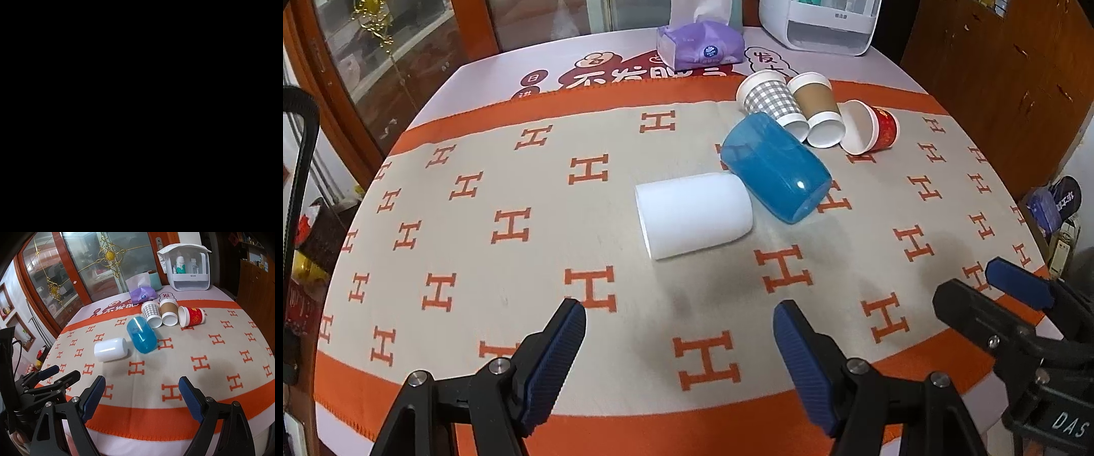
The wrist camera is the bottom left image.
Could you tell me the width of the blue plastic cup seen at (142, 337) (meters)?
I'd say 0.071 m.
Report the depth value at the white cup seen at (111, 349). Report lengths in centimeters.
28.9 cm from the camera.
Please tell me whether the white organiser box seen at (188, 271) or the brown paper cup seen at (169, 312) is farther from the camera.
the white organiser box
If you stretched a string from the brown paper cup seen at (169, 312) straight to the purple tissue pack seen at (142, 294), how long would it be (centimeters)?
~25.5 cm
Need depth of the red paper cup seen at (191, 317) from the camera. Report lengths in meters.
I'd say 0.296 m.
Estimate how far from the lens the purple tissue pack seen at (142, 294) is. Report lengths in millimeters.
Roughly 499 mm.
